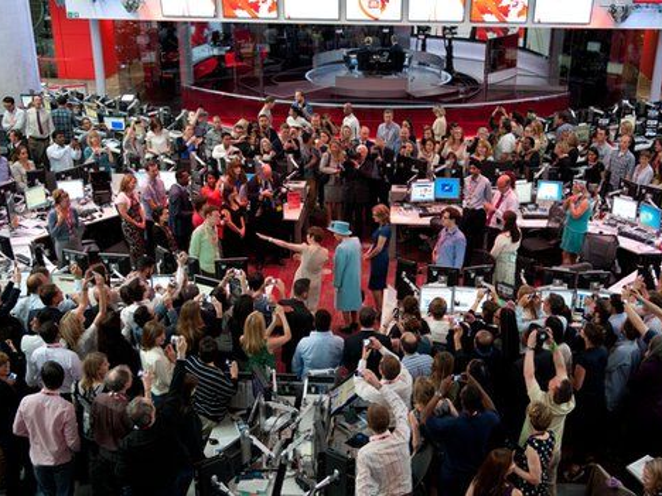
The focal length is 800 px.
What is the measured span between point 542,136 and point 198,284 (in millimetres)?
7159

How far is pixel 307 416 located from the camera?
6101mm

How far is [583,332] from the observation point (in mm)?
6278

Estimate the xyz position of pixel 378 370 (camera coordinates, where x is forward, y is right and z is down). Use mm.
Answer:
(6310, 375, 972)

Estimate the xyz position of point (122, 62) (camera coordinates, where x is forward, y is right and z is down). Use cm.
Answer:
(2276, -584, -520)

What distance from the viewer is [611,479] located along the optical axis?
17.8 ft

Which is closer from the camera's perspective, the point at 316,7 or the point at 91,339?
the point at 91,339

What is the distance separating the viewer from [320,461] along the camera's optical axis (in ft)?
17.8

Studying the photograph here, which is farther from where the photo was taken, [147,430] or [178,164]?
[178,164]

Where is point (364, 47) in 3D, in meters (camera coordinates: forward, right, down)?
(22.40, 0.93, -5.63)

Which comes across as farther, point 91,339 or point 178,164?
point 178,164

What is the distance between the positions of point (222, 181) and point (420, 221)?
2.71 metres

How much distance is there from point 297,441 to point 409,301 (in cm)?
201

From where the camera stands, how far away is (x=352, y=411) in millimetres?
6143

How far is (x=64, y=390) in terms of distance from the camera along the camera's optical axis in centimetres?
644

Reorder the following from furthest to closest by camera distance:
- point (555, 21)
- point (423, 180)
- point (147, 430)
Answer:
point (555, 21), point (423, 180), point (147, 430)

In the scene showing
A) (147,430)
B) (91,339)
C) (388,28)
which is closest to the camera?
(147,430)

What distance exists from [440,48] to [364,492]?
76.1ft

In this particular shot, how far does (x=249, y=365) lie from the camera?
6527 mm

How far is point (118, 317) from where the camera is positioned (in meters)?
6.76

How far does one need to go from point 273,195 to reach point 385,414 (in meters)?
6.29

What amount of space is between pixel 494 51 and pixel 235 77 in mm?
6929

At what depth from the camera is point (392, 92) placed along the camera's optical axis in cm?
2001
